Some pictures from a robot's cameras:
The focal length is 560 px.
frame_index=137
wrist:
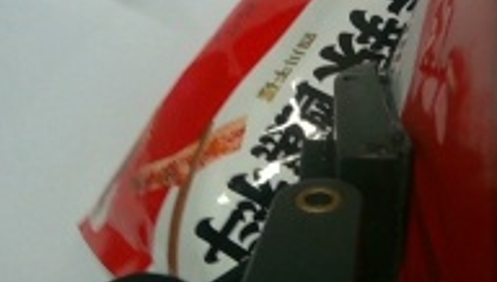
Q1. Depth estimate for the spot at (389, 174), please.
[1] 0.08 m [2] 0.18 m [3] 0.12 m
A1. [1] 0.08 m

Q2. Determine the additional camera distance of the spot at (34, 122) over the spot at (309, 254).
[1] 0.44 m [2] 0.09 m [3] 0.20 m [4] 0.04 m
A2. [3] 0.20 m

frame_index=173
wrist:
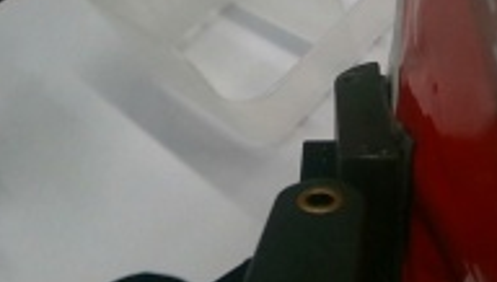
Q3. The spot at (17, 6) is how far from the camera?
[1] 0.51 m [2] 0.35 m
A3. [1] 0.51 m

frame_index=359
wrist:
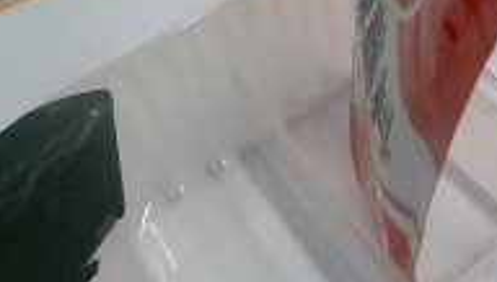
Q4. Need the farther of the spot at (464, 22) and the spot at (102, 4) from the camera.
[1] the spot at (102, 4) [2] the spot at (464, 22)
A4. [1] the spot at (102, 4)

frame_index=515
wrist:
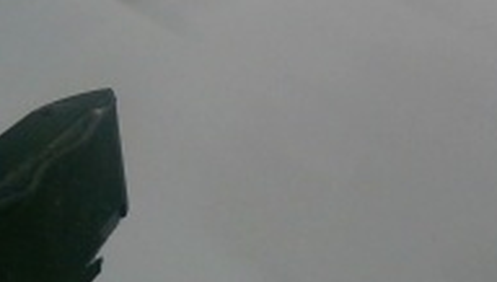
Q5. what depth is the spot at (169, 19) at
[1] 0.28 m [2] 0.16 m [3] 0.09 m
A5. [1] 0.28 m

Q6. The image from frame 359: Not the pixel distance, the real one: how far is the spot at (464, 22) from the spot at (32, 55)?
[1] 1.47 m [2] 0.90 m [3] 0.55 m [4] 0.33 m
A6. [4] 0.33 m

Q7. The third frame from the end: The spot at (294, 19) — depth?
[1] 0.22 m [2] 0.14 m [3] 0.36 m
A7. [3] 0.36 m

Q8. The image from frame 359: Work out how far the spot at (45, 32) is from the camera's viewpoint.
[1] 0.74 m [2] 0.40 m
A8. [2] 0.40 m

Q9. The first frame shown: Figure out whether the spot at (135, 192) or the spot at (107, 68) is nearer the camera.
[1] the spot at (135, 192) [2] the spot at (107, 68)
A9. [1] the spot at (135, 192)

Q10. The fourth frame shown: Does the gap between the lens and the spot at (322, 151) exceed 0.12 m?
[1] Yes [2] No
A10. [1] Yes

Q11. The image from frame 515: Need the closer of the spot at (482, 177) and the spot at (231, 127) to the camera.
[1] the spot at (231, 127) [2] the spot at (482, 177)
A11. [2] the spot at (482, 177)

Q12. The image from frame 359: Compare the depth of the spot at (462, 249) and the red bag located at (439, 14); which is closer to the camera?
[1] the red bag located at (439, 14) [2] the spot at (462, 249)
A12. [1] the red bag located at (439, 14)

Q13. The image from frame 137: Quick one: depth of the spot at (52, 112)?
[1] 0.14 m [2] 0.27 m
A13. [2] 0.27 m

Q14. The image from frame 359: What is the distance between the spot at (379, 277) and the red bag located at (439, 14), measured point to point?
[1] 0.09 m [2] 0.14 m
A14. [2] 0.14 m

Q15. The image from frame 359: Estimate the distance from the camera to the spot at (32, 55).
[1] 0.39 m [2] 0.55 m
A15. [1] 0.39 m

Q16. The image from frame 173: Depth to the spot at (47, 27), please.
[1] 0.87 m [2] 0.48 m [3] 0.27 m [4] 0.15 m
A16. [2] 0.48 m

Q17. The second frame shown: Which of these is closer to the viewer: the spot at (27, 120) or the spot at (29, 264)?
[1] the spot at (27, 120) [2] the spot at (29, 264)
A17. [2] the spot at (29, 264)

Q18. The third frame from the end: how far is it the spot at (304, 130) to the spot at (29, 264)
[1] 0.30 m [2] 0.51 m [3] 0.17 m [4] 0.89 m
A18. [3] 0.17 m

